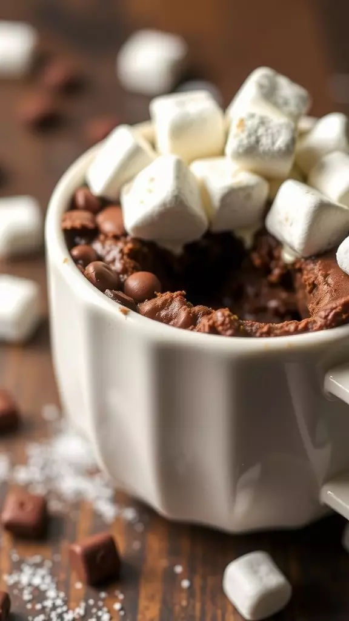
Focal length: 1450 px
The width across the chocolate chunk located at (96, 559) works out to 1.3 cm.
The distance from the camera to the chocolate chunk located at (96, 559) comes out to 35.9 cm.
